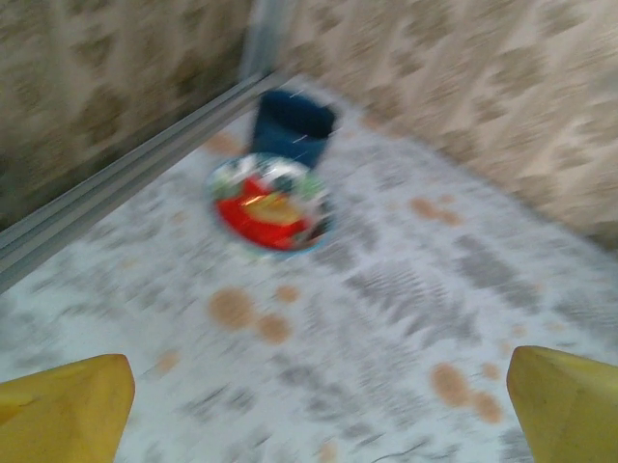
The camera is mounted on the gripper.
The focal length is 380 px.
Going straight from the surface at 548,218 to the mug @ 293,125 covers 0.461 m.
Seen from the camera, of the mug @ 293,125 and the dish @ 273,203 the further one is the mug.
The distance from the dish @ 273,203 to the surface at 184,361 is 0.162 m.
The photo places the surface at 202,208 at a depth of 0.385 m.
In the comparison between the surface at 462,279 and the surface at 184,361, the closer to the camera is the surface at 184,361.
